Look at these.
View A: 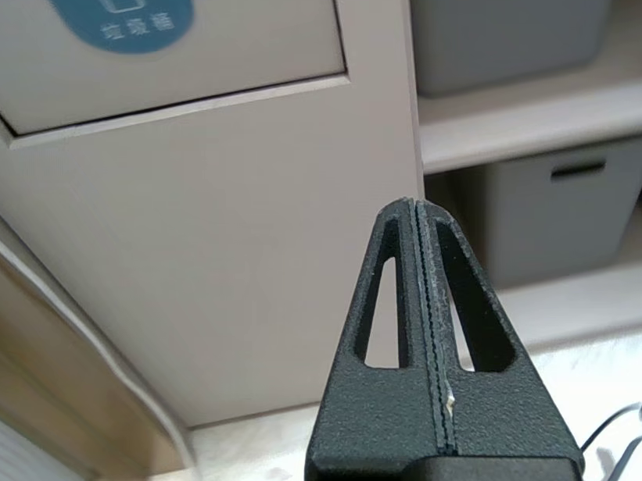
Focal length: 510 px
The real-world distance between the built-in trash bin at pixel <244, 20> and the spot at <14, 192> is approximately 27.5 centimetres.
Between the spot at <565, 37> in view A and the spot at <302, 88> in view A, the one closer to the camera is the spot at <302, 88> in view A.
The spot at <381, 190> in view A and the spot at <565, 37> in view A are 28.1 centimetres apart.
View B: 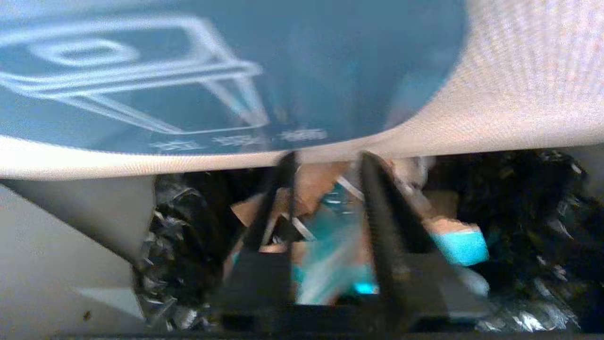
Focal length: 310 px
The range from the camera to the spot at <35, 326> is 21.7 centimetres.
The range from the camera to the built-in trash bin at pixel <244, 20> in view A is 40.7 centimetres.
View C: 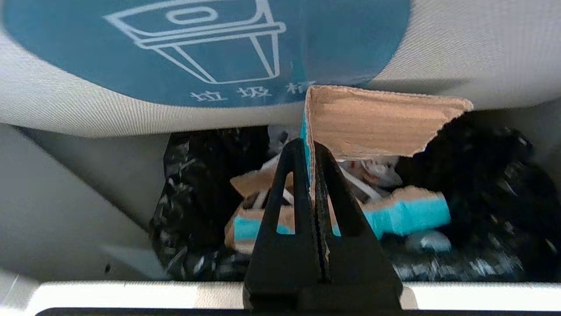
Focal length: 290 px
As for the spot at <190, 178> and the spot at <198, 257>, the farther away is the spot at <190, 178>.
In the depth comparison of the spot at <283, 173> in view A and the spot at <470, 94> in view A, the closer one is the spot at <283, 173> in view A.
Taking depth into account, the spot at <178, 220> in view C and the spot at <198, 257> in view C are 3.5 centimetres apart.
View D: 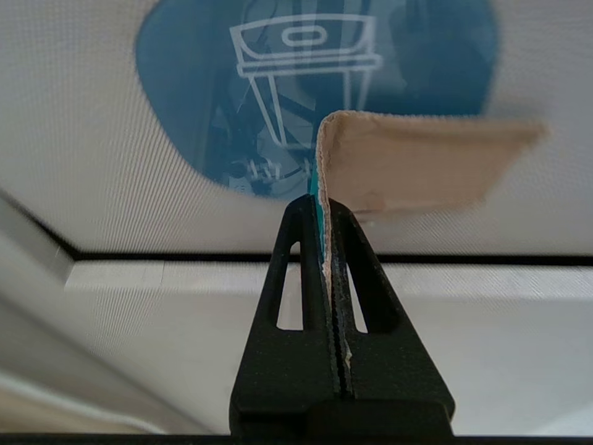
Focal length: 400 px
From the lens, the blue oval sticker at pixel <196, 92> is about 11.1 centimetres away.
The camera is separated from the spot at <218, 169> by 14.0 centimetres.
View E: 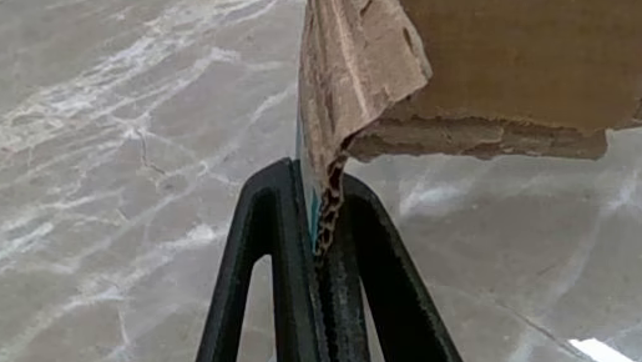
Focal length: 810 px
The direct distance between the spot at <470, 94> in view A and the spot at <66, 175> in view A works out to 43.8 centimetres.
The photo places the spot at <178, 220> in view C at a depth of 22.6 centimetres.
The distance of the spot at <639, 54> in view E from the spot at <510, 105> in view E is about 2.3 centimetres.
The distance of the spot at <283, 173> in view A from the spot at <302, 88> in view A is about 9.1 centimetres.
